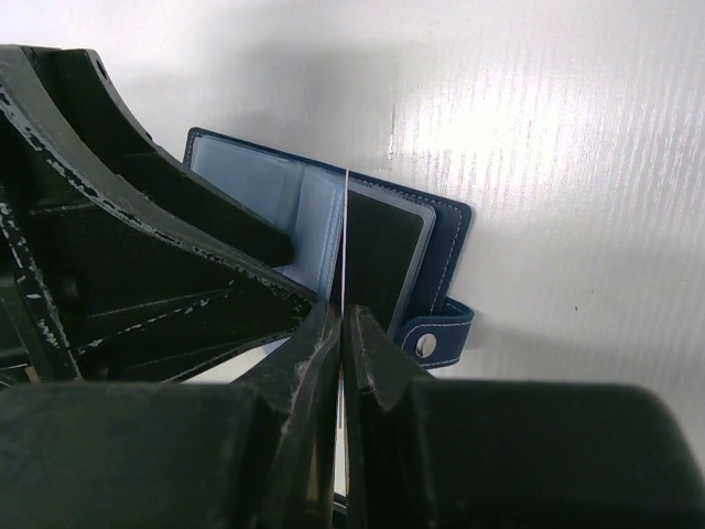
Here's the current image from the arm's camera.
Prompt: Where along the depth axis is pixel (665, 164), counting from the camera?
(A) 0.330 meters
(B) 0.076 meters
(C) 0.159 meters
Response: C

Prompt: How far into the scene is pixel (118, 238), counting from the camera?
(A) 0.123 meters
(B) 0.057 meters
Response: A

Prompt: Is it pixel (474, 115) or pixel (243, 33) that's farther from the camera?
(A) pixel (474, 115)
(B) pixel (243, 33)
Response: B

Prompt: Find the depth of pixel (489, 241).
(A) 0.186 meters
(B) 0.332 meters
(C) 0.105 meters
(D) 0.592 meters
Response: A

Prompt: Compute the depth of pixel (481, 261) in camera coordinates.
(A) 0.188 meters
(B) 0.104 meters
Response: A

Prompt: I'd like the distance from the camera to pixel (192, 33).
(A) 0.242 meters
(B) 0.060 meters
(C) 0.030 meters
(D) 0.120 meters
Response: A

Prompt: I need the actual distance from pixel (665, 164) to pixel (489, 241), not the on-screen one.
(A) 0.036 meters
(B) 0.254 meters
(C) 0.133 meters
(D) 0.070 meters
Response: D

